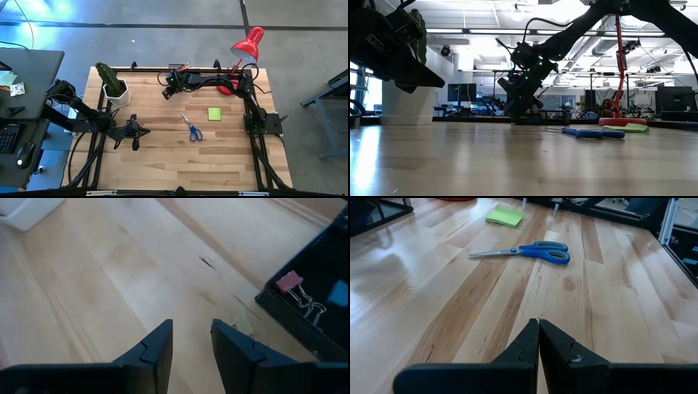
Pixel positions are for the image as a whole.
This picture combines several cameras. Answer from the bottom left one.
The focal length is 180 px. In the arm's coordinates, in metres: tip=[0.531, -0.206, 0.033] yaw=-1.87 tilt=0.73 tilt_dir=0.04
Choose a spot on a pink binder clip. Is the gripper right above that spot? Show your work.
Pink binder clip: at (289, 282)
Spot straight below the gripper: (201, 332)
Error right in the image ≈ 0.063 m
Error up in the image ≈ 0.031 m
Image right, in the arm's axes = (cos(yaw), sin(yaw)) = (cos(-1.87), sin(-1.87)) = (-0.295, -0.956)
Image up, in the arm's axes = (-sin(yaw), cos(yaw)) = (0.956, -0.295)
Move = error right * image right + error up * image up = 0.063 * (-0.295, -0.956) + 0.031 * (0.956, -0.295) = (0.011, -0.069) m
Target = tip + move = (0.531, -0.206) + (0.011, -0.069) = (0.542, -0.275) m
Distance to move = sqrt(0.011^2 + (-0.069)^2) = 0.070 m
Lined up (within 0.02 m)? 0.070 >= 0.02, so no
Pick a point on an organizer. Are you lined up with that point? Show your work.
Organizer: at (312, 309)
Spot straight below the gripper: (201, 332)
Error right in the image ≈ 0.075 m
Error up in the image ≈ 0.012 m
Image right, in the arm's axes = (cos(yaw), sin(yaw)) = (cos(-1.87), sin(-1.87)) = (-0.295, -0.956)
Image up, in the arm's axes = (-sin(yaw), cos(yaw)) = (0.956, -0.295)
Move = error right * image right + error up * image up = 0.075 * (-0.295, -0.956) + 0.012 * (0.956, -0.295) = (-0.011, -0.075) m
Target = tip + move = (0.531, -0.206) + (-0.011, -0.075) = (0.520, -0.281) m
Distance to move = sqrt((-0.011)^2 + (-0.075)^2) = 0.076 m
Lined up (within 0.02 m)? 0.076 >= 0.02, so no
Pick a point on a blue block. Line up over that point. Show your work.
Blue block: at (338, 295)
Spot straight below the gripper: (201, 332)
Error right in the image ≈ 0.091 m
Error up in the image ≈ 0.021 m
Image right, in the arm's axes = (cos(yaw), sin(yaw)) = (cos(-1.87), sin(-1.87)) = (-0.295, -0.956)
Image up, in the arm's axes = (-sin(yaw), cos(yaw)) = (0.956, -0.295)
Move = error right * image right + error up * image up = 0.091 * (-0.295, -0.956) + 0.021 * (0.956, -0.295) = (-0.007, -0.093) m
Target = tip + move = (0.531, -0.206) + (-0.007, -0.093) = (0.524, -0.299) m
Distance to move = sqrt((-0.007)^2 + (-0.093)^2) = 0.093 m
Lined up already (within 0.02 m)? 0.093 >= 0.02, so no
